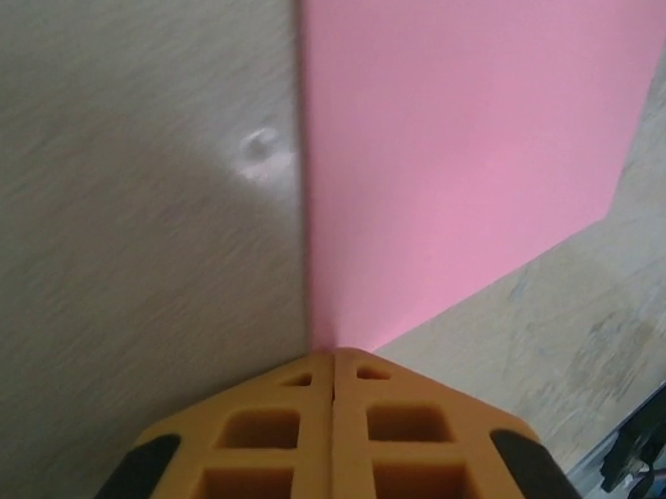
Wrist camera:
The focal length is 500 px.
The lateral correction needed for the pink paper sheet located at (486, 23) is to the right.
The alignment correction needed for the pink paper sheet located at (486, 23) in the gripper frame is 0.024 metres right and 0.061 metres up.
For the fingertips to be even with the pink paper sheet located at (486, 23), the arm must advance 0.013 metres.
